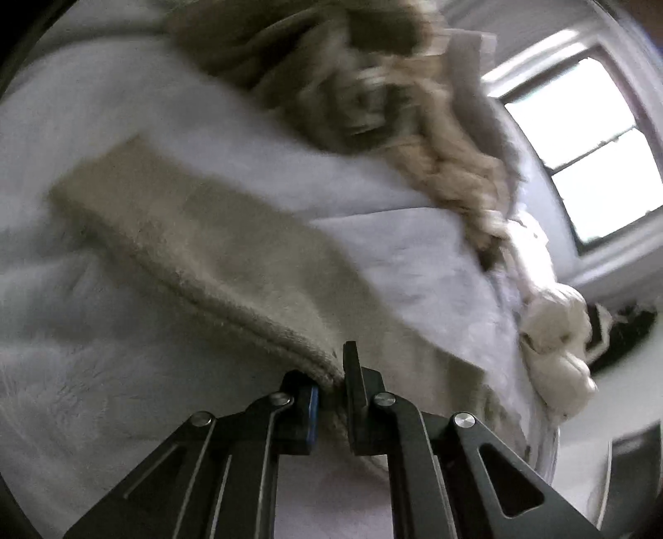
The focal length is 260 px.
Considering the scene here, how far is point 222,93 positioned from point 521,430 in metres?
0.59

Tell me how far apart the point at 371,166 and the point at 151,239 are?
0.21m

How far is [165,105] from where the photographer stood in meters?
0.11

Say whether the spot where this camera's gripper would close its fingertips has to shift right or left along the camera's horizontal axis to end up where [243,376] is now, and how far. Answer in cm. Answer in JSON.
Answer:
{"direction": "left", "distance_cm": 4.1}

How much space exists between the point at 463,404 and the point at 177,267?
0.24 metres

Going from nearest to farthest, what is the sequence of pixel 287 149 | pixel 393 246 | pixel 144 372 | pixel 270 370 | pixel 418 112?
pixel 144 372 → pixel 270 370 → pixel 287 149 → pixel 393 246 → pixel 418 112

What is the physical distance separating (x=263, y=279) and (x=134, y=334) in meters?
0.07

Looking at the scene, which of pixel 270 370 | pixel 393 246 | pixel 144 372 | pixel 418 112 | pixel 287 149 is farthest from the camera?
pixel 418 112

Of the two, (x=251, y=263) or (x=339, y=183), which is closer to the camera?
(x=251, y=263)

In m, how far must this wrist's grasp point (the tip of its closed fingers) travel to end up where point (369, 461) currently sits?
0.08

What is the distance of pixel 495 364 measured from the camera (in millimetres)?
289

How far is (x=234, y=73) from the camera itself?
6.09 inches

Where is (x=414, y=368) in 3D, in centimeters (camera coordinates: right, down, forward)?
(6.5, 6.7, 18.3)

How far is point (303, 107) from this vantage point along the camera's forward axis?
185 millimetres

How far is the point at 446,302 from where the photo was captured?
0.25m

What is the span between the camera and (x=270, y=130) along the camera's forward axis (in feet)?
0.55

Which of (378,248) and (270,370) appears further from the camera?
(378,248)

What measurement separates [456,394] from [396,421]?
17.1 centimetres

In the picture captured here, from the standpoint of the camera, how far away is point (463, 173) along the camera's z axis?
0.34 meters

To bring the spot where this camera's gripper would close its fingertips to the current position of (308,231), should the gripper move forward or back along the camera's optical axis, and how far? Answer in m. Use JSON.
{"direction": "forward", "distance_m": 0.027}

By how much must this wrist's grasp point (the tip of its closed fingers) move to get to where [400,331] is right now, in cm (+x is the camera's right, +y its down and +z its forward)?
(5.4, 0.4, 6.1)

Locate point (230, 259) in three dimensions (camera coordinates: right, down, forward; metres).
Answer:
(-0.047, -0.010, 0.116)

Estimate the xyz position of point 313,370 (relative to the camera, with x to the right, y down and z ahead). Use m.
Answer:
(-0.006, 0.033, 0.092)

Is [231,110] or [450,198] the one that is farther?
[450,198]

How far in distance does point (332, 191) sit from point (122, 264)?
150 mm

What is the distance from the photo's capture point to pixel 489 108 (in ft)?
1.13

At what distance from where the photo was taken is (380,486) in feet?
0.43
